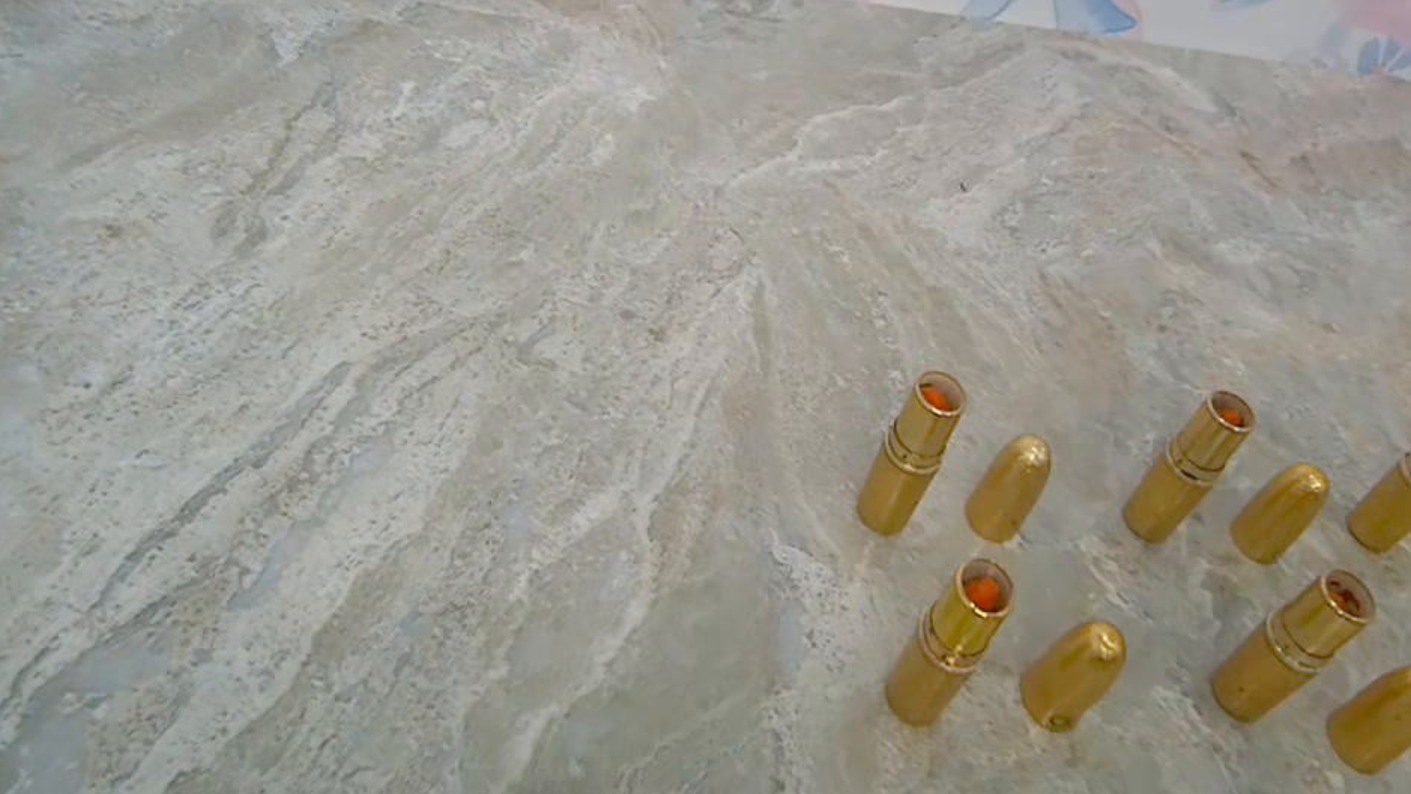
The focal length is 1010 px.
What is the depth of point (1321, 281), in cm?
49.9
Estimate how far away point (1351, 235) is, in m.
0.533
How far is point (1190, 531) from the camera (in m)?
0.370
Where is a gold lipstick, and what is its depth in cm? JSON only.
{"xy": [1222, 421], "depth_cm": 32.5}
